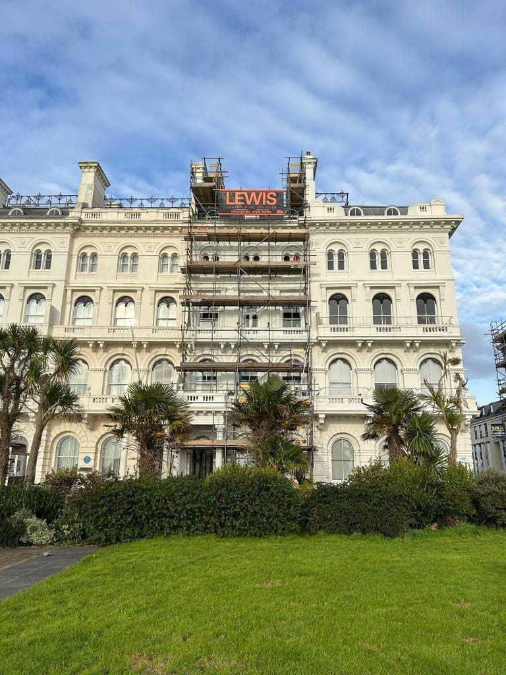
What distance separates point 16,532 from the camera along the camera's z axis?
13.8m

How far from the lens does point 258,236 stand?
1203 inches

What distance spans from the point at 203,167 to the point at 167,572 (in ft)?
97.1

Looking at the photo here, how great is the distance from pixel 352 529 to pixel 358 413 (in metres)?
13.2

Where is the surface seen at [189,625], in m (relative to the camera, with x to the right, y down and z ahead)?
(-0.88, 3.97, 6.73)

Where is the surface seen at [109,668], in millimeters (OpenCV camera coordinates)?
(-1647, 3780, 5578)

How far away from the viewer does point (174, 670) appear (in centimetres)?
557

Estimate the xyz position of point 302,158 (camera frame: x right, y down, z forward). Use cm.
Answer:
(344, -1236, 3369)

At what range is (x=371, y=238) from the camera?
30.8 metres

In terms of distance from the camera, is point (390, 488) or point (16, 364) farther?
point (16, 364)

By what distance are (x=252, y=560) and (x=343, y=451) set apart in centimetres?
1748

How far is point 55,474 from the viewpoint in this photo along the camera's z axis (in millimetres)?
19969

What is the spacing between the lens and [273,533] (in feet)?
45.9

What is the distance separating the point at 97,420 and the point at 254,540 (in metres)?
17.3

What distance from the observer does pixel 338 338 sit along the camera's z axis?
28.3m

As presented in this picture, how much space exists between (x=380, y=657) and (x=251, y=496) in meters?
8.46

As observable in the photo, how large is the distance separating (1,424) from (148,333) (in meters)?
11.7

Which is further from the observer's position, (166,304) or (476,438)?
(476,438)

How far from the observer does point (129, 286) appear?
30.6 m

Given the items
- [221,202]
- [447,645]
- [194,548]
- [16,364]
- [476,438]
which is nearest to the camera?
[447,645]

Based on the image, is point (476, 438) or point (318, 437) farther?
point (476, 438)

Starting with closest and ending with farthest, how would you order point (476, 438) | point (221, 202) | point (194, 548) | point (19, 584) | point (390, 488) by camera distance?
point (19, 584)
point (194, 548)
point (390, 488)
point (221, 202)
point (476, 438)

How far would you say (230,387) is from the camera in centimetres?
2800
